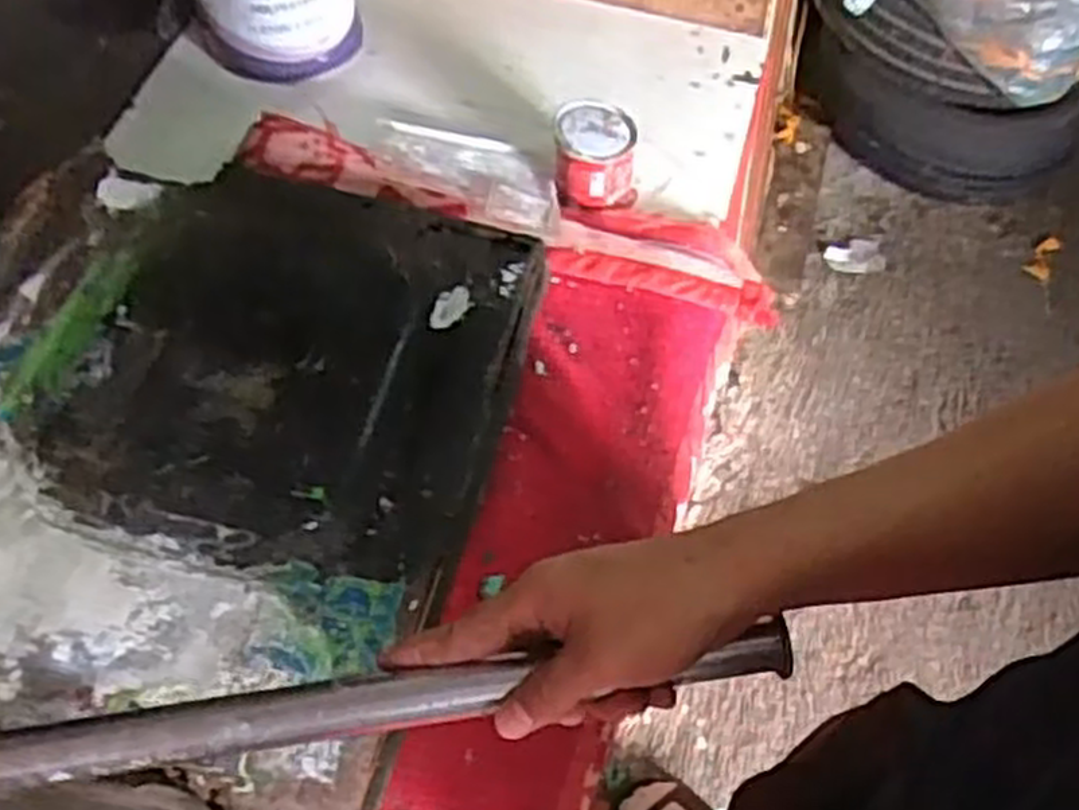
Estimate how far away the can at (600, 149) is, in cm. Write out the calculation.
Edges: (594, 101), (594, 211)
True size: about 9.8 cm
Apparent size = 211 - 101 = 110 px
Focal length: about 1020 px
Distance from the camera = focal length * true size / apparent size = 1020 * 9.8 / 110 = 90.9 cm
